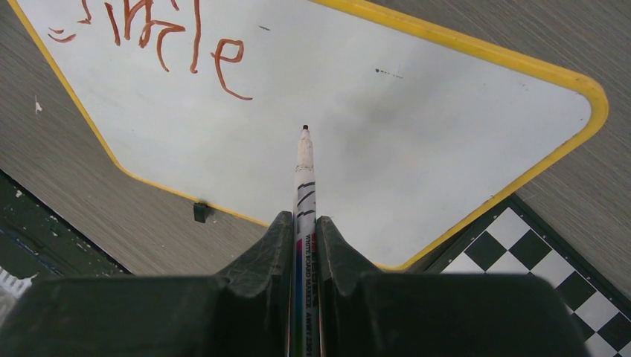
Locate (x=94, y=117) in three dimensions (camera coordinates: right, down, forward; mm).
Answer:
(-200, -59, 292)

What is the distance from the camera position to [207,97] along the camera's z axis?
8.78 inches

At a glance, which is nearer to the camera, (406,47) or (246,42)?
(406,47)

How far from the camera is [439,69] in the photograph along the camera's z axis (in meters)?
0.166

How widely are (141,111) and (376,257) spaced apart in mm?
262

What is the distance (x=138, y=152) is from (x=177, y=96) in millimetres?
124

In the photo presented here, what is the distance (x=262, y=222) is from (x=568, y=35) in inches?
15.97

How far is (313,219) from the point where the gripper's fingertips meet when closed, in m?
0.017

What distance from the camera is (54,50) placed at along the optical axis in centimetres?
23.0

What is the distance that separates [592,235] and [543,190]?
0.263 feet

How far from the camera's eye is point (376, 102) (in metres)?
0.185

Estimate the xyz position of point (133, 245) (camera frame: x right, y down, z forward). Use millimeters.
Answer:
(-232, 81, 416)

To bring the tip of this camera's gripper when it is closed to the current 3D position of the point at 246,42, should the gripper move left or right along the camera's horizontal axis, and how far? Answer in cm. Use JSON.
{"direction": "left", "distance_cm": 3.3}

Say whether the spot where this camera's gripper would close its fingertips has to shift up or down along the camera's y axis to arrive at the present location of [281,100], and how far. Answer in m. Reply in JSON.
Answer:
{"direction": "up", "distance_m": 0.070}

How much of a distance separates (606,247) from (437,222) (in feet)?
0.899

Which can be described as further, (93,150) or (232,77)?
(93,150)

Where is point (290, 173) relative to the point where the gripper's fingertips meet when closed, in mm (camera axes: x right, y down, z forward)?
(-15, -26, 125)

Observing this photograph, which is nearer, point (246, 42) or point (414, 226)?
point (246, 42)

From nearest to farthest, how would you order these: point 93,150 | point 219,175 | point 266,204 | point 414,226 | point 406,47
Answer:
point 406,47, point 414,226, point 219,175, point 266,204, point 93,150

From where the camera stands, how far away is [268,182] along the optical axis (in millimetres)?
296

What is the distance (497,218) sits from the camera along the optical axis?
362 mm

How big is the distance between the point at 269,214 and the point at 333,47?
0.740 ft

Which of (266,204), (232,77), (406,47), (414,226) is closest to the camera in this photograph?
(406,47)

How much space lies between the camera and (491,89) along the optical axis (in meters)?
0.171

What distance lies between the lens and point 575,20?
0.353m

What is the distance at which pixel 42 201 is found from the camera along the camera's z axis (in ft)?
1.373

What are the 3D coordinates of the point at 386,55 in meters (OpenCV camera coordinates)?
(0.037, -0.062, 0.157)
